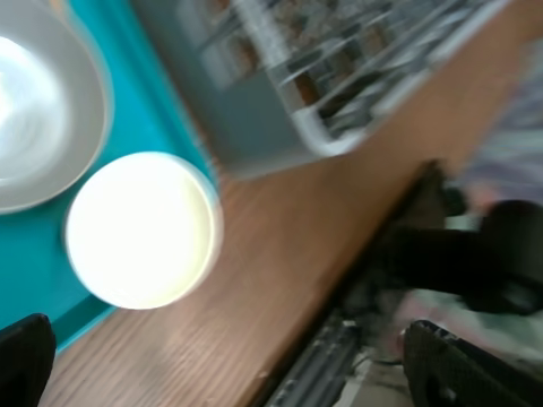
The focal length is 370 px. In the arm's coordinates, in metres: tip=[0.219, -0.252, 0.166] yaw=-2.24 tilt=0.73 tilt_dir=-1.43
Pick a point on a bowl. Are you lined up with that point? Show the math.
Bowl: at (143, 231)
Spot straight below the gripper: (123, 282)
Gap right in the picture ≈ 0.009 m
Gap up in the picture ≈ 0.024 m
Picture right, in the arm's axes = (cos(yaw), sin(yaw)) = (cos(-2.24), sin(-2.24)) = (-0.620, -0.784)
Picture up, in the arm's axes = (-sin(yaw), cos(yaw)) = (0.784, -0.620)
Move = gap right × picture right + gap up × picture up = 0.009 × (-0.620, -0.784) + 0.024 × (0.784, -0.620) = (0.013, -0.022) m
Target = tip + move = (0.219, -0.252) + (0.013, -0.022) = (0.232, -0.274) m
Distance to move = √(0.013² + (-0.022)²) = 0.026 m
Lined up (within 0.02 m)? 0.026 ≥ 0.02, so no
